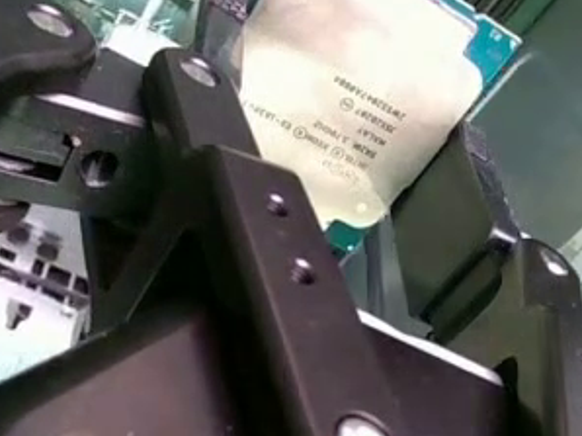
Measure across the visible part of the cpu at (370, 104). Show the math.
Real size ≈ 4.0 cm
Endpoints: (246, 23), (437, 149)
Size in the image = √((437 - 246)² + (149 - 23)²) = 229 px
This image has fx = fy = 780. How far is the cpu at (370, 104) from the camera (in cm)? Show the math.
Distance = focal length · real size / size in the image = 780 · 4.0 / 229 = 13.6 cm
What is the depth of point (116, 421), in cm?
6.1
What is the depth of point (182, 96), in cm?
9.5
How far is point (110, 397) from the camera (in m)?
0.063
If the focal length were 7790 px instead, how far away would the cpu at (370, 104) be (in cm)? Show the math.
Distance = focal length · real size / size in the image = 7790 · 4.0 / 229 = 136.1 cm
